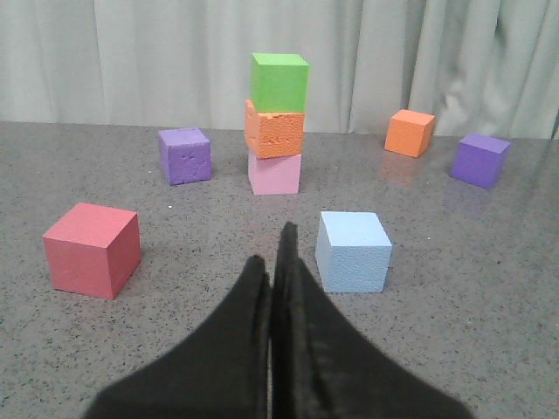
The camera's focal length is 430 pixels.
Operator: Find which of the spot at pixel (206,272) and the spot at pixel (377,38) lies farther from the camera.
[A] the spot at pixel (206,272)
[B] the spot at pixel (377,38)
Robot: [B] the spot at pixel (377,38)
Operator: For this image, determine the depth of the spot at pixel (545,100).
[A] 416 mm
[B] 836 mm
Robot: [B] 836 mm
Operator: What's the distance between the spot at pixel (42,161) and the spot at pixel (493,305)?
[A] 214 mm
[B] 621 mm
[C] 365 mm
Robot: [B] 621 mm
Operator: So which is further, the spot at pixel (346,279) or the spot at pixel (305,273)?
[A] the spot at pixel (305,273)
[B] the spot at pixel (346,279)
Robot: [B] the spot at pixel (346,279)
Operator: Need depth of the spot at pixel (493,305) from the camera.
[A] 875 mm
[B] 210 mm
[C] 428 mm
[D] 103 mm
Robot: [C] 428 mm
Operator: What depth does the camera see the spot at pixel (42,161) at?
[A] 637 mm
[B] 1255 mm
Robot: [A] 637 mm
